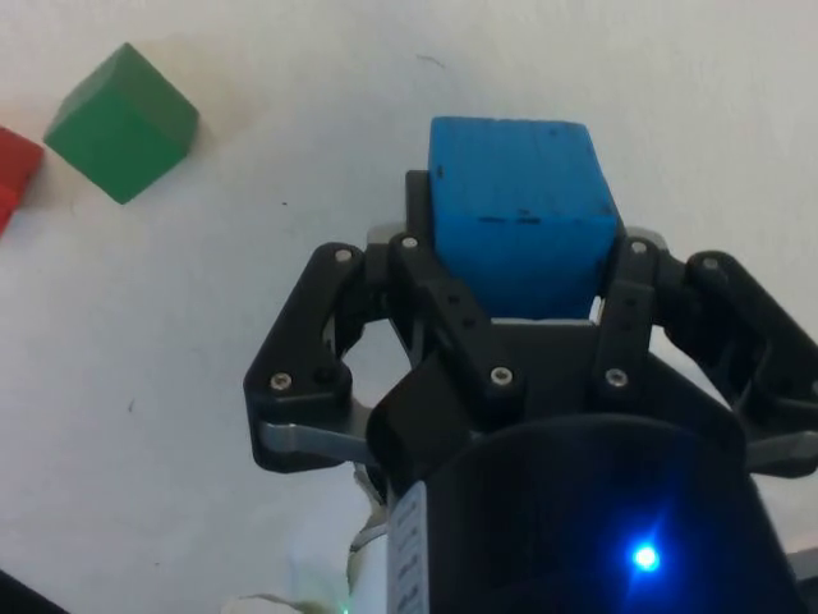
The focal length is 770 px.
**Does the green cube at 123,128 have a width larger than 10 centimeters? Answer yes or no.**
no

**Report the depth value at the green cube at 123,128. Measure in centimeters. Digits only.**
38.3

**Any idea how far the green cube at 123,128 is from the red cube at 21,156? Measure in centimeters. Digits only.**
8.1

